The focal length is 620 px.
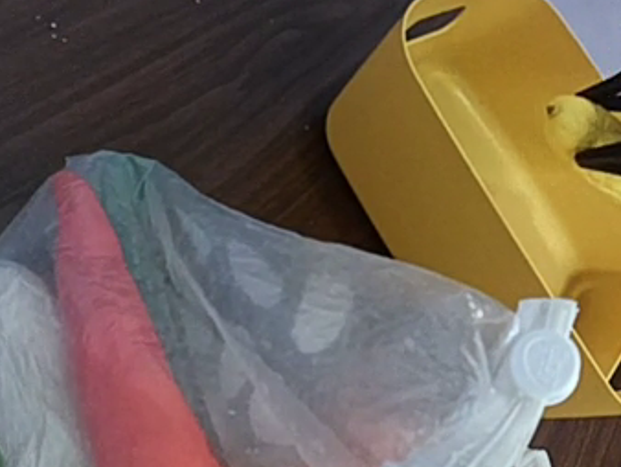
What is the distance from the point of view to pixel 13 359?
212 mm

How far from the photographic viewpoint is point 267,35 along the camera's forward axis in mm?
444

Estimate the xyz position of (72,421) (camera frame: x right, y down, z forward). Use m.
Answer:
(-0.083, 0.064, 0.196)

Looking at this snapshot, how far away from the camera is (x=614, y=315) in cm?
47.5

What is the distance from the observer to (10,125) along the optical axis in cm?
32.6

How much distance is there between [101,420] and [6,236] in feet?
0.502

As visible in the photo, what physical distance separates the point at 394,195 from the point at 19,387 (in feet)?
0.831

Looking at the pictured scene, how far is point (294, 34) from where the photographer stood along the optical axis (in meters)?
0.457

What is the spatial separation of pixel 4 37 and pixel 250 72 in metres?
0.172

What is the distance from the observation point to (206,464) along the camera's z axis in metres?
0.185

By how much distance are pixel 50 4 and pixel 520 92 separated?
1.247 feet

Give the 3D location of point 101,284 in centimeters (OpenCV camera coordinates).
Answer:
(-8.1, 2.0, 23.0)

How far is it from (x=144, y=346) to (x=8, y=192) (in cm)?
16.5

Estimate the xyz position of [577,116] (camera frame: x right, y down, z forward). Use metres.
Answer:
(0.171, -0.075, 0.365)

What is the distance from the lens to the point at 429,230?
0.376 metres

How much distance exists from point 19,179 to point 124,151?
0.216 ft

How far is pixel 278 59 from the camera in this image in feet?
1.444

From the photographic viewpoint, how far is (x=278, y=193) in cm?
40.2
